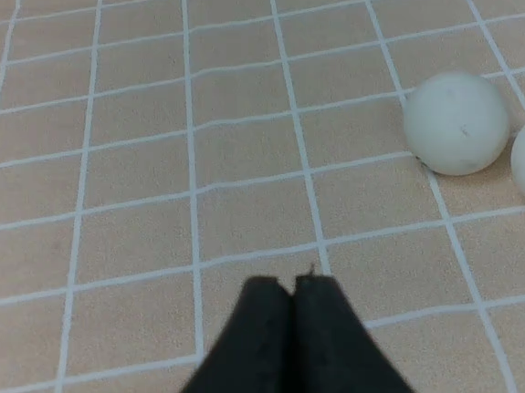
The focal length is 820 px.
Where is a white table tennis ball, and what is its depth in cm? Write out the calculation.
Pixel: (455, 110)
Opposite edges: (440, 74), (473, 173)
Apparent span = sqrt((473 - 440)^2 + (173 - 74)^2) = 104 px
Physical span: about 3.9 cm
Depth = focal length * physical span / apparent span = 820 * 3.9 / 104 = 30.8 cm
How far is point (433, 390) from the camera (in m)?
0.26
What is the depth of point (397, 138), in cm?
34.1
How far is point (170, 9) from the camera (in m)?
0.44
